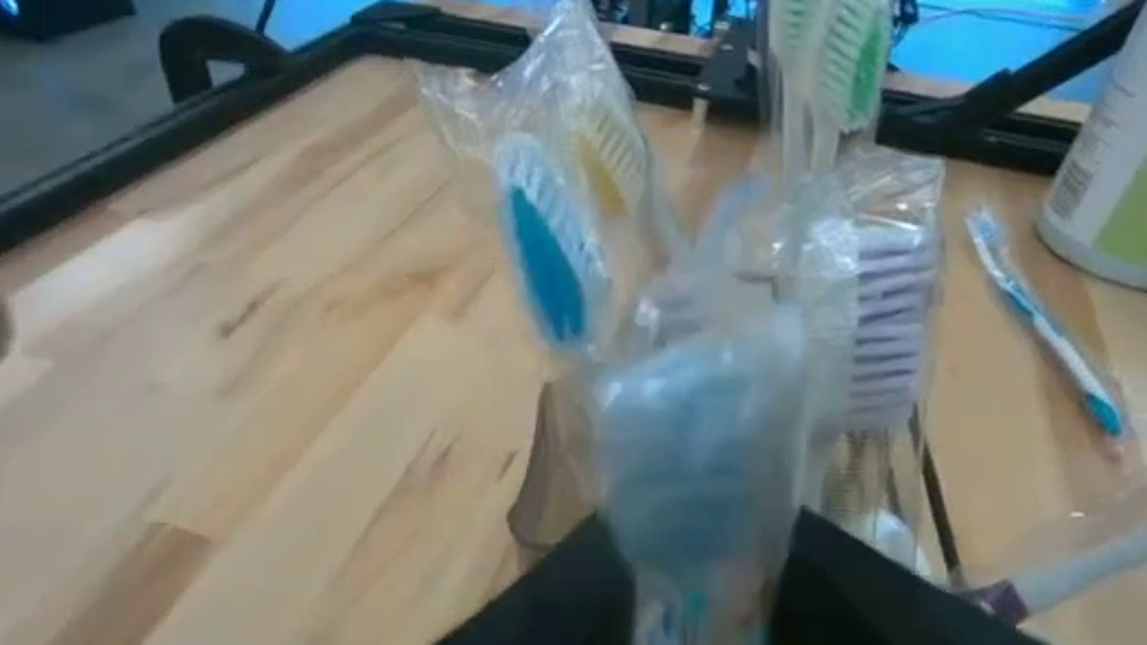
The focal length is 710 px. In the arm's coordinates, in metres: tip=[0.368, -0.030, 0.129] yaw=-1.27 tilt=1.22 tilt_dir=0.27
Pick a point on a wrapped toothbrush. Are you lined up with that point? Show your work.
Wrapped toothbrush: pixel (687, 466)
Spot straight below the gripper: below the picture
Offset right in the picture ≈ -0.007 m
Offset up in the picture ≈ -0.015 m, after correcting for the viewing angle (in raw pixels, the point is above the landing spot)
Picture right, in the arm's axes = (cos(yaw), sin(yaw)) = (cos(-1.27), sin(-1.27)) = (0.296, -0.955)
Picture up, in the arm's axes = (-sin(yaw), cos(yaw)) = (0.955, 0.296)
Move = offset right × picture right + offset up × picture up = -0.007 × (0.296, -0.955) + (-0.015) × (0.955, 0.296) = (-0.016, 0.002) m
Target = tip + move = (0.368, -0.030) + (-0.016, 0.002) = (0.352, -0.028) m
Length of the move = √((-0.016)² + 0.002²) = 0.016 m
Lined up (within 0.02 m)? 0.016 < 0.02, so yes
